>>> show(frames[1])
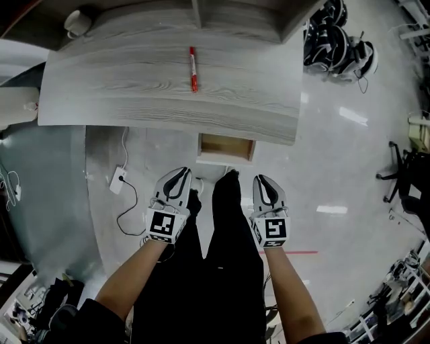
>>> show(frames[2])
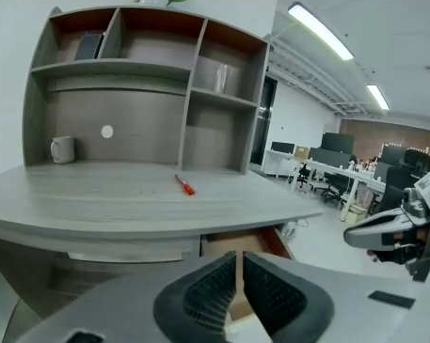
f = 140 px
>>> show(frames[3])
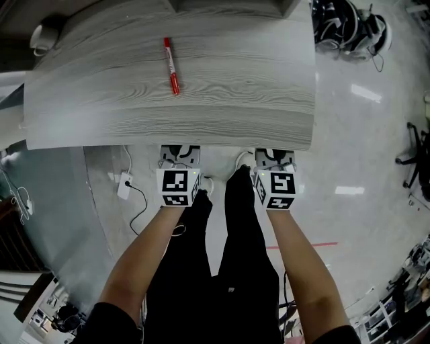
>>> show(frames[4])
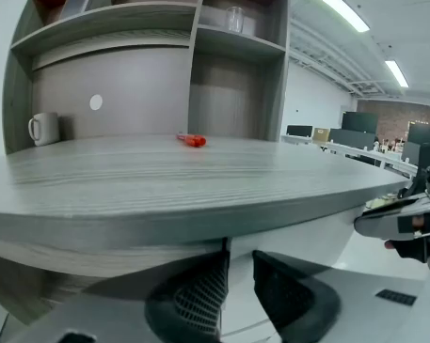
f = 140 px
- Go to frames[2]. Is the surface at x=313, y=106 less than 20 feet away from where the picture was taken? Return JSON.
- {"result": true}
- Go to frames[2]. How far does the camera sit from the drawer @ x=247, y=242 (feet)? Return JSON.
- {"result_ft": 1.1}
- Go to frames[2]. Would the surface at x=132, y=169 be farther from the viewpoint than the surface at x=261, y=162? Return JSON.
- {"result": false}
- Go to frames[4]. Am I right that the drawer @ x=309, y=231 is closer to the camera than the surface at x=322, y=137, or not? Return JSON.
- {"result": true}
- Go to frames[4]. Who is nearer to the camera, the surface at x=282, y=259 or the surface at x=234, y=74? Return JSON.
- {"result": "surface at x=282, y=259"}
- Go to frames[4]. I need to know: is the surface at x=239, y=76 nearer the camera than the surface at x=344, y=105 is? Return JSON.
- {"result": true}
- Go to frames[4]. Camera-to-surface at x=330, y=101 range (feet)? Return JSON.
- {"result_ft": 10.4}
